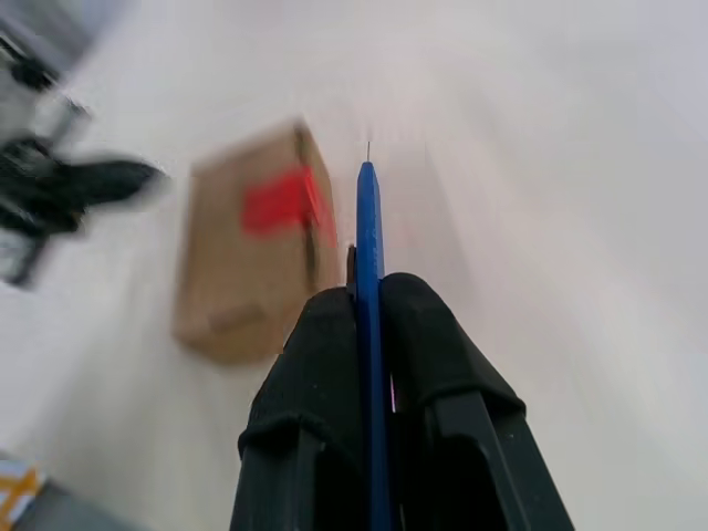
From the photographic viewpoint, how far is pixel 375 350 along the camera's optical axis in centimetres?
7.5

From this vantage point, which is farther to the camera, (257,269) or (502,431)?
(257,269)

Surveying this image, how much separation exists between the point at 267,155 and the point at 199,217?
0.194 ft

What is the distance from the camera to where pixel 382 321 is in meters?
0.082

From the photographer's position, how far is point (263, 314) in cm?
22.9

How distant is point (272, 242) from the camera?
24.6 cm

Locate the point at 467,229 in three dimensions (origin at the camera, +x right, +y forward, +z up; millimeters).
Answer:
(75, 272, 20)

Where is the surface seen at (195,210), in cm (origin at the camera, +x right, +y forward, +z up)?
(-9.8, 28.6, 3.4)

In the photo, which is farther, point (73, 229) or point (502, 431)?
point (73, 229)

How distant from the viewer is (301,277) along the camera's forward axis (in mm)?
228

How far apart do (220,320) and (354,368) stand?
181mm

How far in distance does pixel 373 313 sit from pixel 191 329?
182mm

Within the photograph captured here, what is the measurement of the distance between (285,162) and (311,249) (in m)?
0.069

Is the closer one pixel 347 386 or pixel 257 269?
pixel 347 386

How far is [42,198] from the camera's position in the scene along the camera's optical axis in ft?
0.812

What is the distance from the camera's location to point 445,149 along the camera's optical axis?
0.310 meters

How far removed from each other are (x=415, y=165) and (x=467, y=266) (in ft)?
0.304

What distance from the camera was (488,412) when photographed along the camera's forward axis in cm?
6.0

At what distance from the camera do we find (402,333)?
71 millimetres

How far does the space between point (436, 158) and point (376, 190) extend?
0.668ft

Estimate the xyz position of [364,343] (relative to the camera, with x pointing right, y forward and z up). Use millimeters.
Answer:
(3, 76, -14)
